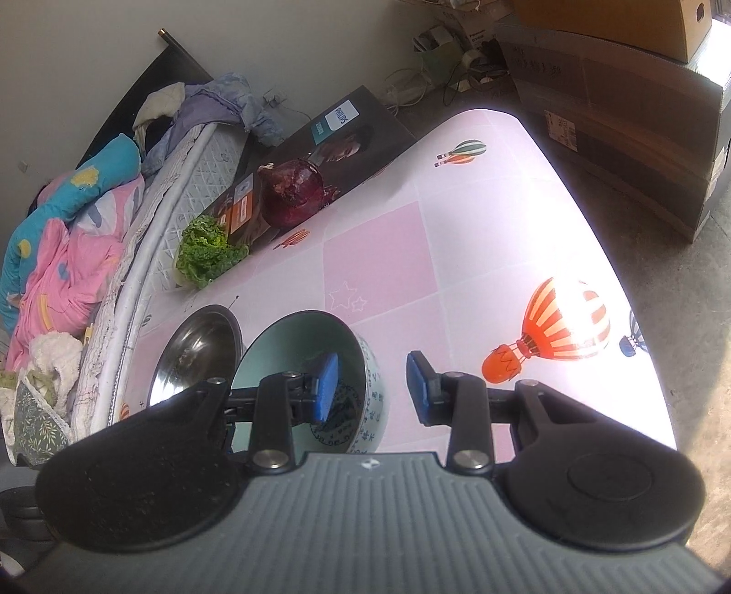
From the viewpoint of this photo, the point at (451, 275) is 239 mm away.
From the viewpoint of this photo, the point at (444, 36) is 1057 mm away.
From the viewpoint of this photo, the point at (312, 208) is 440 mm away.
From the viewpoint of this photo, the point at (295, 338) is 212 mm away.
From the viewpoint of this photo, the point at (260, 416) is 71 mm away.
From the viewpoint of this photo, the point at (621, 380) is 155 mm away.
